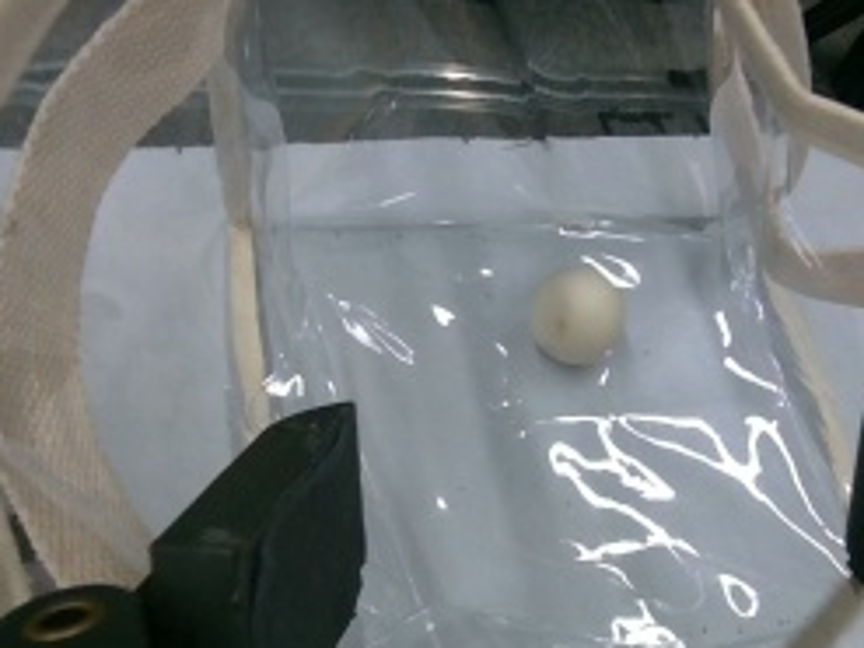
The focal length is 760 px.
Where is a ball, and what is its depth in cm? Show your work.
Location: (575, 316)
Edge pixels: (533, 315), (624, 315)
Apparent size = 624 − 533 = 91 px
Real size ≈ 4.2 cm
Distance = focal length × real size / apparent size = 760 × 4.2 / 91 = 35.1 cm
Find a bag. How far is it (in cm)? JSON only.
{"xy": [505, 513], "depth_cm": 29.6}
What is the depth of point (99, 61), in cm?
14.9
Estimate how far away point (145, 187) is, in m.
0.314
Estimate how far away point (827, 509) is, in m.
0.330
